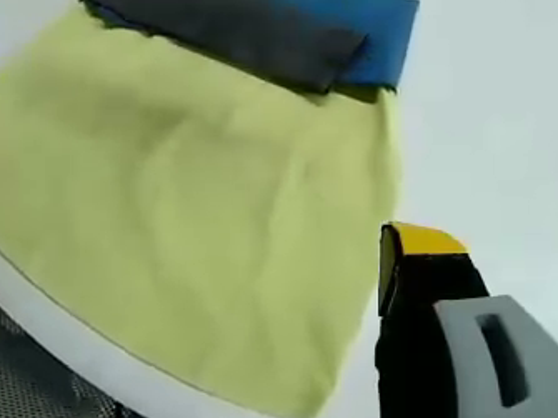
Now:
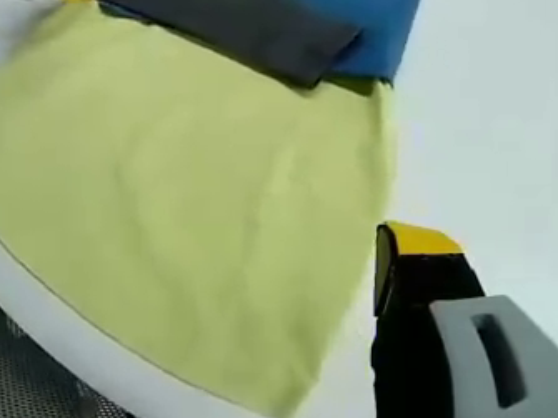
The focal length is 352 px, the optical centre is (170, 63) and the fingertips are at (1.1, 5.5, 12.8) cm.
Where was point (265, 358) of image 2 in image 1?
[279, 363]
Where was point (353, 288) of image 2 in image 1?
[366, 294]
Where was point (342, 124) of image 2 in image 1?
[349, 130]
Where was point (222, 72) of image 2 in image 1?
[228, 81]
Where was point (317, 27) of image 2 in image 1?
[321, 35]
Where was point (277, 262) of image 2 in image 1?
[287, 267]
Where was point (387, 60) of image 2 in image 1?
[390, 67]
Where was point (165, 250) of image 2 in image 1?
[173, 256]
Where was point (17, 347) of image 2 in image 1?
[12, 346]
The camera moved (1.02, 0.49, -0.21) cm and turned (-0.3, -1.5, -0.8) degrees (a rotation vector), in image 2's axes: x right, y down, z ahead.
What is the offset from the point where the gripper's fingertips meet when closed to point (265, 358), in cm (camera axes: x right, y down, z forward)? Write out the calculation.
In image 1: (279, 363)
Lens distortion: too large to triangulate
Depth ~ 13.3 cm
Right of the camera ~ 5.0 cm
Down from the camera ~ 15.8 cm
Offset = (right, down, depth) - fingertips = (5.0, 15.8, 13.3) - (1.1, 5.5, 12.8) = (3.9, 10.3, 0.5) cm
Would the fingertips close on that exact spot? no
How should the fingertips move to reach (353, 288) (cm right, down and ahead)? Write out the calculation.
In image 1: (366, 294)
Lens distortion: too large to triangulate
Depth ~ 14.9 cm
Right of the camera ~ 10.4 cm
Down from the camera ~ 12.8 cm
Offset = (right, down, depth) - fingertips = (10.4, 12.8, 14.9) - (1.1, 5.5, 12.8) = (9.3, 7.3, 2.1) cm
Would the fingertips close on that exact spot? no
